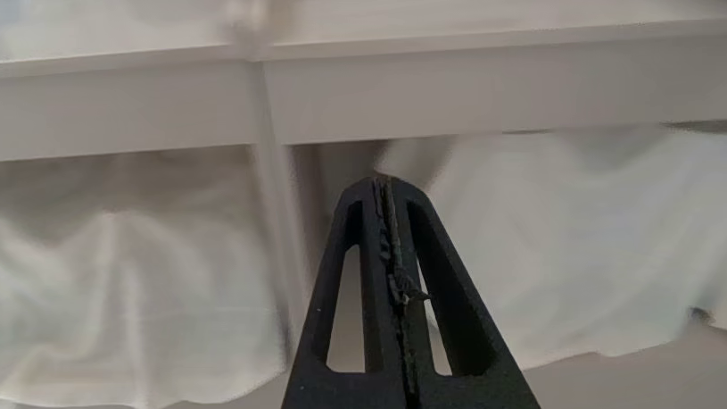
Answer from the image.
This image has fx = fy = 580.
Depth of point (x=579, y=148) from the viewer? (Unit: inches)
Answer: Looks like 27.3 in.
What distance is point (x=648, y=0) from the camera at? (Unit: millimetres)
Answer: It's about 515 mm away.
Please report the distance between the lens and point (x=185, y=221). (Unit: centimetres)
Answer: I'd estimate 76.5 cm.
